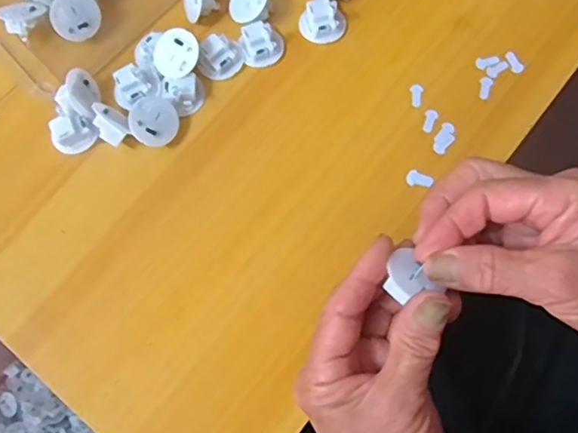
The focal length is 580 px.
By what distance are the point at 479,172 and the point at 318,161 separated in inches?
4.40

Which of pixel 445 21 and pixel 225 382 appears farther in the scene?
pixel 445 21

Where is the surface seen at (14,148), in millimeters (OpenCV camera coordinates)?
(-189, -47, 394)

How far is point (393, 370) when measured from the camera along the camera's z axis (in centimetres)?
28.9

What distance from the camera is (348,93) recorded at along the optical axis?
0.40 meters

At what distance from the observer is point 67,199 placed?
385 mm

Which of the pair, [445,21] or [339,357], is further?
[445,21]

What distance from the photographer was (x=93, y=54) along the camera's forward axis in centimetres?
41.8

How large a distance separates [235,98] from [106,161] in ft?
0.32

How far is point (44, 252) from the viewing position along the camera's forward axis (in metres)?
0.37

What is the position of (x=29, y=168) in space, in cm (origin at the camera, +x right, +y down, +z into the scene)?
(-17.7, -3.3, 39.0)

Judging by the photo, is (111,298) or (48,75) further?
(48,75)

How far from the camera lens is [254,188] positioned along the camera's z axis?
1.240ft

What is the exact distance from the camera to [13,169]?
389 mm

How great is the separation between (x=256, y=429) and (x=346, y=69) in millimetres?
246

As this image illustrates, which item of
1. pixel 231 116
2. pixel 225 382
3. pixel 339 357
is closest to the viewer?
pixel 339 357

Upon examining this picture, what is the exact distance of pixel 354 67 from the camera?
1.336 feet

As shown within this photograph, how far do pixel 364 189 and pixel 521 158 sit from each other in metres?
0.64

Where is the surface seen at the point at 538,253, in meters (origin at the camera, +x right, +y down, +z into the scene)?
(0.115, 0.017, 0.270)

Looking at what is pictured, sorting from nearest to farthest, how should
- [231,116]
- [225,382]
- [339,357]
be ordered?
1. [339,357]
2. [225,382]
3. [231,116]

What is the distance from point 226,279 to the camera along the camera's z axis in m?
0.37

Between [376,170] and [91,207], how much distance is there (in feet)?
0.63

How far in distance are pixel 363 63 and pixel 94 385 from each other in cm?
27.6
